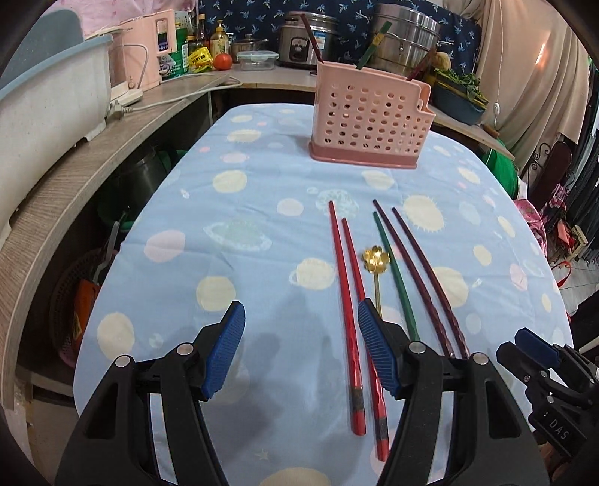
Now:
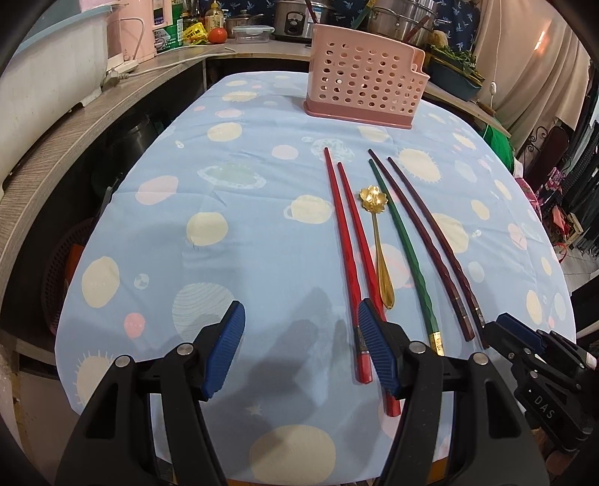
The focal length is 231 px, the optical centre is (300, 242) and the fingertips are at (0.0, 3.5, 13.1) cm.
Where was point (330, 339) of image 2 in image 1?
[329, 397]
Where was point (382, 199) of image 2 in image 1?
[385, 260]
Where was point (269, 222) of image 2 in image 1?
[275, 288]
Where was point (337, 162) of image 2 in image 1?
[342, 217]
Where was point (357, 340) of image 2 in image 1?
[354, 398]
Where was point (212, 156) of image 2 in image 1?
[218, 210]
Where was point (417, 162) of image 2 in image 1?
[422, 210]
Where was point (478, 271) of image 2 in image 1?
[475, 322]
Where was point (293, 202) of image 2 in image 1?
[298, 265]
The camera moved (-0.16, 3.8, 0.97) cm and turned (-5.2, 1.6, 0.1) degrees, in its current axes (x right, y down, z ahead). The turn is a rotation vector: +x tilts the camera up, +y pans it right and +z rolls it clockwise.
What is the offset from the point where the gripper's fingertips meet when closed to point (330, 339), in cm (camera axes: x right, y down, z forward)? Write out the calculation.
Match in image 1: (329, 397)
Lens distortion: too large to triangulate
Depth ≈ 14.0 cm
Right of the camera ≈ 2.0 cm
Down from the camera ≈ 6.3 cm
From the fingertips = (right, down, depth) - fingertips = (2.0, 6.3, 14.0) - (0.0, 3.5, 13.1) = (2.0, 2.8, 0.9) cm
Would the fingertips close on that exact spot? no
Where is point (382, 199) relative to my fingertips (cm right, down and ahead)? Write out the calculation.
Match in image 1: (385, 260)
Lens distortion: too large to triangulate
Depth ≈ 20.7 cm
Right of the camera ≈ 7.8 cm
Down from the camera ≈ -4.1 cm
From the fingertips = (right, down, depth) - fingertips = (7.8, -4.1, 20.7) - (0.0, 3.5, 13.1) = (7.8, -7.6, 7.6) cm
Would the fingertips close on that exact spot? no
